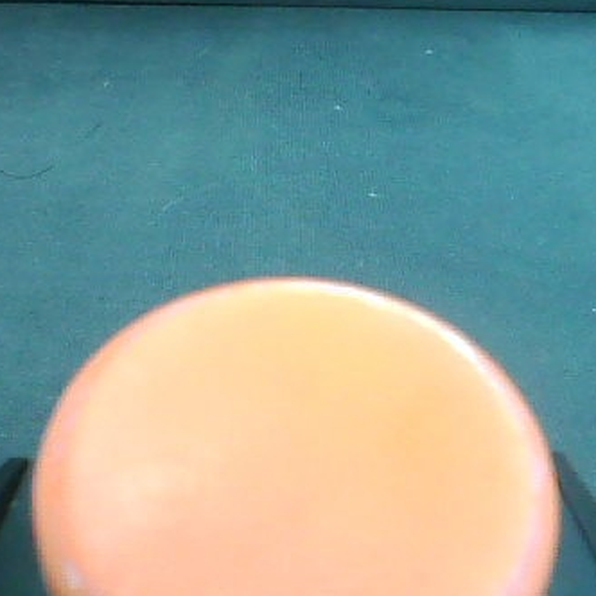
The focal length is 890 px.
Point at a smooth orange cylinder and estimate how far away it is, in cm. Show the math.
Location: (297, 492)
Edge pixels: (35, 504), (557, 504)
Size in pixels = 557 - 35 = 522 px
Real size: about 4.7 cm
Depth = focal length * real size / size in pixels = 890 * 4.7 / 522 = 8.0 cm
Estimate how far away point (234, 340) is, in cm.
9.3
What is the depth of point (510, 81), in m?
0.760
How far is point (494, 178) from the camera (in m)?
0.659
